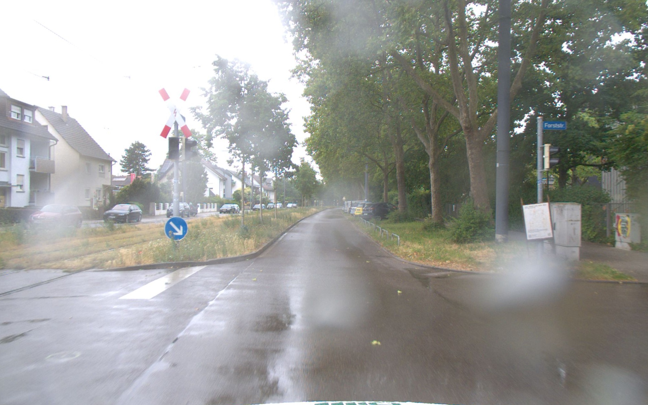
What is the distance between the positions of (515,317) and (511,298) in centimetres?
171

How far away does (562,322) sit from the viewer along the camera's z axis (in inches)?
279

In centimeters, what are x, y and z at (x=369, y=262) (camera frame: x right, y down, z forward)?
(130, 163, 1558)

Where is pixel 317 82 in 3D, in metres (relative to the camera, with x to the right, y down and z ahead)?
(-0.35, -6.49, 30.87)

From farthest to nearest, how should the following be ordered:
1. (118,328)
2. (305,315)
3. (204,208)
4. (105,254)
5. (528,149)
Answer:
(528,149) > (105,254) > (204,208) > (118,328) > (305,315)

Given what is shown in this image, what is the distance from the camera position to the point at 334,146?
48573 mm

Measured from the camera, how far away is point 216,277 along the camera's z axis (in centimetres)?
1425

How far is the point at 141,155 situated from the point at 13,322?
732 cm

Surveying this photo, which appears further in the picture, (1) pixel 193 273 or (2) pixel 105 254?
(2) pixel 105 254

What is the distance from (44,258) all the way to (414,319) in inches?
458

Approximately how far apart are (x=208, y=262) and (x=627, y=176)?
42.4 feet

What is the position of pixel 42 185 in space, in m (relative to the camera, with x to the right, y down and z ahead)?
(-25.46, -1.43, 49.64)

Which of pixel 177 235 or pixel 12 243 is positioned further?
pixel 12 243

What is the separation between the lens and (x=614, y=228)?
16996 millimetres

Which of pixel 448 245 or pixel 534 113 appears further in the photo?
pixel 534 113

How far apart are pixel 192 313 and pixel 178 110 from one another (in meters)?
4.95

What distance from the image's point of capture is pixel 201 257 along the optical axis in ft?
46.8

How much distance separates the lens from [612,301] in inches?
342

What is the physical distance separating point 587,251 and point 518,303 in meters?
8.45

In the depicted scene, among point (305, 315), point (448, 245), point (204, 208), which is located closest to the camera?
point (305, 315)

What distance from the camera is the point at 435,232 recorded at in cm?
2589

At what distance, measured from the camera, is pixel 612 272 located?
12305mm

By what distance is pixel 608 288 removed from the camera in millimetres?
10453
